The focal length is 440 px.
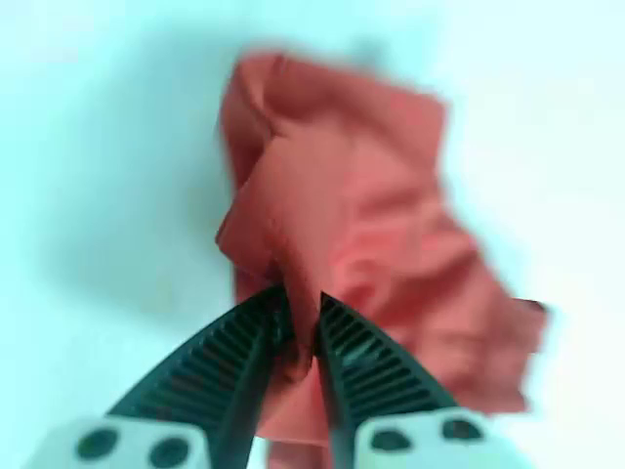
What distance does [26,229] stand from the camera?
18.8cm

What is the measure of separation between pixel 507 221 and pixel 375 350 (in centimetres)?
14.1

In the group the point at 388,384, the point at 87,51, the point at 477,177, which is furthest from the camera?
the point at 477,177

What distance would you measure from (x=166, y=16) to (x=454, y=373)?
19.4cm

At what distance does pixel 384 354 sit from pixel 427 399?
1.6cm

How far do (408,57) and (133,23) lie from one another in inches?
4.50

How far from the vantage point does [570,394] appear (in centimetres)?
23.8

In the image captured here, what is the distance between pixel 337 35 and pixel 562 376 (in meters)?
0.21

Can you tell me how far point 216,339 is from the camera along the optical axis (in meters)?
0.10

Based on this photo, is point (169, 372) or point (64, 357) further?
point (64, 357)

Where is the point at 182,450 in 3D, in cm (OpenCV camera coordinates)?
(-2.3, 3.5, 7.3)

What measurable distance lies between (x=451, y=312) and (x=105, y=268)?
0.505 ft

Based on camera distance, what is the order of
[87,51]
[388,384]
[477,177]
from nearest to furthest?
[388,384]
[87,51]
[477,177]

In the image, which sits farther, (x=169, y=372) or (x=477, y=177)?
(x=477, y=177)

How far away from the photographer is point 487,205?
0.693ft

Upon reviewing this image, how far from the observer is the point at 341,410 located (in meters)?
0.09

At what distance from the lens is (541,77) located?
0.660 ft

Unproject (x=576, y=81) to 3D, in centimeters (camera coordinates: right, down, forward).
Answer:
(11.7, -7.1, 20.3)

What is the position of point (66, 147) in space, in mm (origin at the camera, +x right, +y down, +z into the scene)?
(-106, -36, 183)

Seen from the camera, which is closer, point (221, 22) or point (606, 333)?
point (221, 22)

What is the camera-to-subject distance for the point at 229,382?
0.09 metres

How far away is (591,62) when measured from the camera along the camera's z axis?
0.664ft

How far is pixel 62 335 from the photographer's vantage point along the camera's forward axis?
0.650 ft
